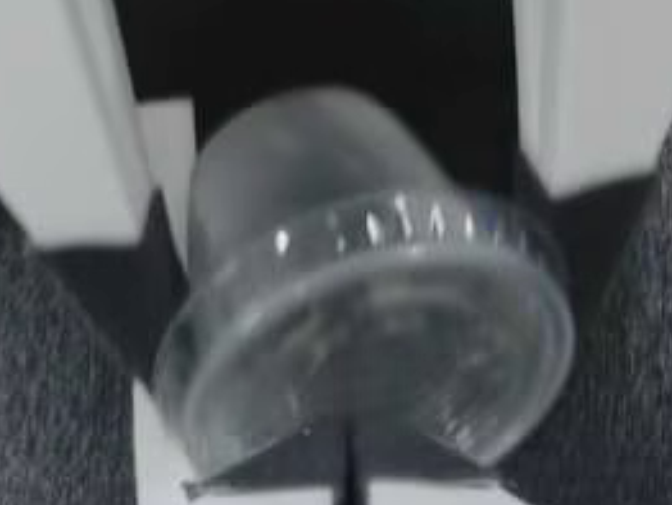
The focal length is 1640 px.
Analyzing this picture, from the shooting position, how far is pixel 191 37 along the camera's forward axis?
0.210 m

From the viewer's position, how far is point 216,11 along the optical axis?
211mm

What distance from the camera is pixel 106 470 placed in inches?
7.45

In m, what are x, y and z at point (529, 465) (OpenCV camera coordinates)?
(0.022, 0.025, 0.188)

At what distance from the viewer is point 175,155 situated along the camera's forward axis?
0.201 meters

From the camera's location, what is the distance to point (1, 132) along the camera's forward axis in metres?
0.129

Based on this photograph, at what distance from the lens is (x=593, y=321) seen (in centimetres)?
19.4

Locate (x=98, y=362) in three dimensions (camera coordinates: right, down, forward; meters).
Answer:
(-0.028, 0.013, 0.194)

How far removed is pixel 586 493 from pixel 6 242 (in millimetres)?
76

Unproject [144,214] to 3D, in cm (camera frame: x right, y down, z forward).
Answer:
(-1.6, -0.3, 14.2)

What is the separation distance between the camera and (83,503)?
18.8 centimetres

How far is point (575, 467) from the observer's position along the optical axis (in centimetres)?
18.7

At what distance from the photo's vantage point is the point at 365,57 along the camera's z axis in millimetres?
209
